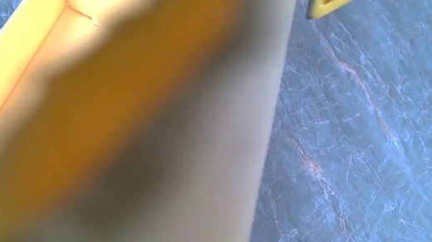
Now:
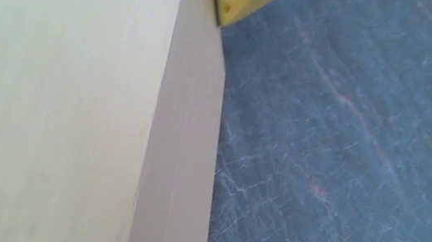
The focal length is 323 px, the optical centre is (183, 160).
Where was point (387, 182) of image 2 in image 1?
[392, 157]
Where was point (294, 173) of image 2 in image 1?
[286, 148]
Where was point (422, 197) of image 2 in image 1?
[431, 173]
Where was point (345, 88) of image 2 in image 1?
[347, 55]
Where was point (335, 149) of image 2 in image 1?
[334, 122]
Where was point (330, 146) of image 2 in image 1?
[327, 118]
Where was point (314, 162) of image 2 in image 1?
[309, 136]
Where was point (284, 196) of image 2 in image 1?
[274, 173]
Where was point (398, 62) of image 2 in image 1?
[409, 26]
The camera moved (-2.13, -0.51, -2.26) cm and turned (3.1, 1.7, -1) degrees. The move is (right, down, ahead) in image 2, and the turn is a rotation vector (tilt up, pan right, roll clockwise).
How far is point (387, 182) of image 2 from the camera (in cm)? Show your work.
Match in image 1: (392, 157)
Lens distortion: small
Without the rotation = (392, 157) rotated by (-3.1, -1.7, 1) degrees = (379, 178)
Parallax in x = 379 - 387 = -8 px, too small to triangulate
Estimated depth ~ 30.2 cm
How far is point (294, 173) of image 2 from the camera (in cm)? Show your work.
Match in image 1: (286, 148)
Lens distortion: small
Without the rotation = (286, 148) rotated by (-3.1, -1.7, 1) degrees = (276, 167)
Parallax in x = 276 - 294 = -18 px
Pixels from centre = 276 - 183 = 93 px
Depth = (focal length * move right - pixels from centre * move ahead) / parallax = (323 * (-2.13) - 93 * (-2.26)) / (-18) = (-687.99 - (-210.18)) / (-18) = -477.81 / (-18) = 26.5 cm
